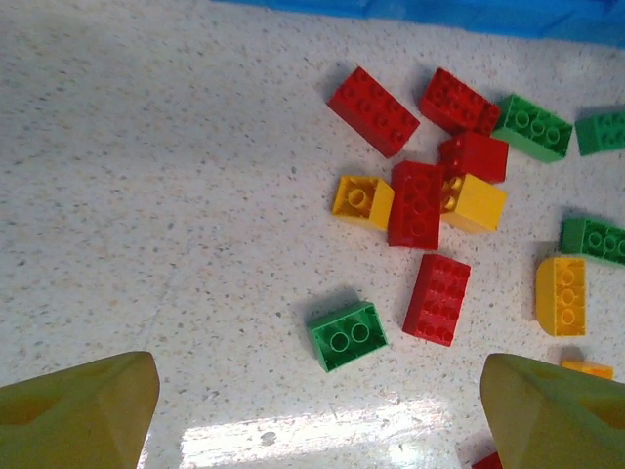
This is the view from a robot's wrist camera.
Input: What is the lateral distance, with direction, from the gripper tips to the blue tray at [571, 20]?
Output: Right 19.2cm
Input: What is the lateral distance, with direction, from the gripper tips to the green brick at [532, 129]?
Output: Right 18.0cm
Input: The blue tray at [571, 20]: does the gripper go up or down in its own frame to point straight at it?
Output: Up
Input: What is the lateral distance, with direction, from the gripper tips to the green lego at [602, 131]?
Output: Right 24.7cm
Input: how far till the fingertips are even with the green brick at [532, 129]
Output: 25.9cm
